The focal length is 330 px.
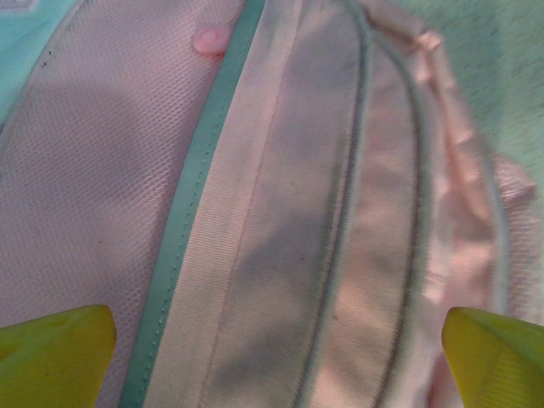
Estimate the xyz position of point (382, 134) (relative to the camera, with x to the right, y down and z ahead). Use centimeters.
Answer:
(4.5, -2.8, 13.2)

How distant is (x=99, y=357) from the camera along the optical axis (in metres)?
0.088

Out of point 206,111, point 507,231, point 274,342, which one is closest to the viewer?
point 274,342

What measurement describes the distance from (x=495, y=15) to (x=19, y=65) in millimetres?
323

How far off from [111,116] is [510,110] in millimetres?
266

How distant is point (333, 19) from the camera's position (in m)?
0.129

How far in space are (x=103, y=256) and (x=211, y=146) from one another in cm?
6.0

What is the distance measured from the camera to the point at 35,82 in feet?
0.478

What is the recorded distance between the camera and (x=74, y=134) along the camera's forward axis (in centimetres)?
13.8

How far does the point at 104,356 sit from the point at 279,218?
0.065 meters

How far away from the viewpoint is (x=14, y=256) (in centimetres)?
13.0

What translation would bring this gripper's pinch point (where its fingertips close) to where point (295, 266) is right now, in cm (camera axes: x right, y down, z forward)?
(0.6, -1.4, 1.5)

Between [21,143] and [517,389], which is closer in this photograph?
[517,389]

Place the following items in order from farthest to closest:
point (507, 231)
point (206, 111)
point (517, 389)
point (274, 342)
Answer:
1. point (507, 231)
2. point (206, 111)
3. point (274, 342)
4. point (517, 389)

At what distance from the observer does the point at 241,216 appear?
0.381ft

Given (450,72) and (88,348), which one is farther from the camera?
(450,72)

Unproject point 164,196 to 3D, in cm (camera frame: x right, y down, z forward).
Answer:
(-4.2, -0.3, 12.9)

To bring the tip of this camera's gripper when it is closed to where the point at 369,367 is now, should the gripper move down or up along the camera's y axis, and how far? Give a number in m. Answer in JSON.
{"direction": "down", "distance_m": 0.024}

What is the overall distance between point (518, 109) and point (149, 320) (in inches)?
11.06

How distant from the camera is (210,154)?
12.1 cm

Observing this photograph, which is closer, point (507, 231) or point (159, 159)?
point (159, 159)

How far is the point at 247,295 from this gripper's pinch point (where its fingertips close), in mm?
19

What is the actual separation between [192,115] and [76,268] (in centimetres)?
7.6

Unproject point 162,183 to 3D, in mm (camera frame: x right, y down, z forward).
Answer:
(-43, -8, 131)

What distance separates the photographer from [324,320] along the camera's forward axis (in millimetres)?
104

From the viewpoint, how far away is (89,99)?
14.1cm

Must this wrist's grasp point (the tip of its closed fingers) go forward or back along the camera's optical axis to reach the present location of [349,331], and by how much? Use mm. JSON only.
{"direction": "forward", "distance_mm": 24}
